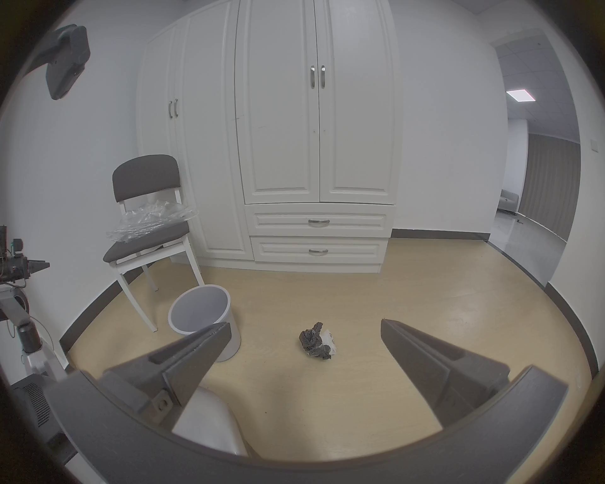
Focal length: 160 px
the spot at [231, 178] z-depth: 0.781 meters
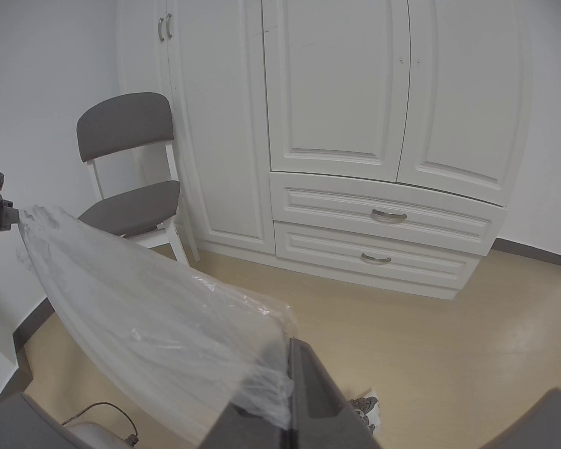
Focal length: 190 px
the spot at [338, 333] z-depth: 0.569 meters
